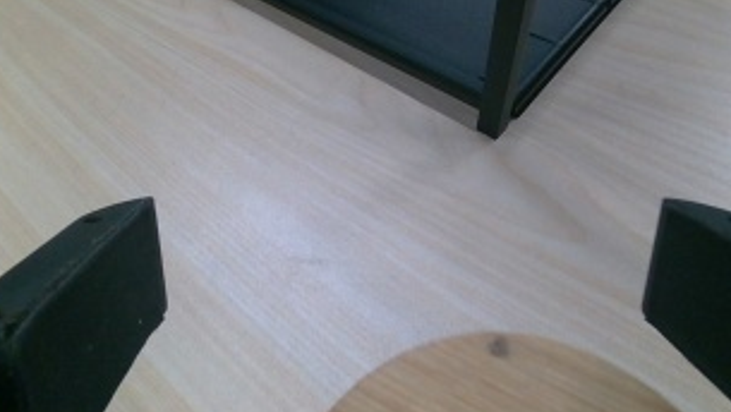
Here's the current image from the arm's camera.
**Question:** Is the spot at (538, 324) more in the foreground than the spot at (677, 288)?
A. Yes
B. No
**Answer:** B

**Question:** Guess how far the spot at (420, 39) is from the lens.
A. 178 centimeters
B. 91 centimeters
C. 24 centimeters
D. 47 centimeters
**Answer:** C

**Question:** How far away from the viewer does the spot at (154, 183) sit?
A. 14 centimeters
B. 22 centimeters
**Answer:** B

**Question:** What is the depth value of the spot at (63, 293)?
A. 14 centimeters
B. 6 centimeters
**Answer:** B

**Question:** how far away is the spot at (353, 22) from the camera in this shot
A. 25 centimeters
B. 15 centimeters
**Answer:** A

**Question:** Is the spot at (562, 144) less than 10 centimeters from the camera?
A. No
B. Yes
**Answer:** A

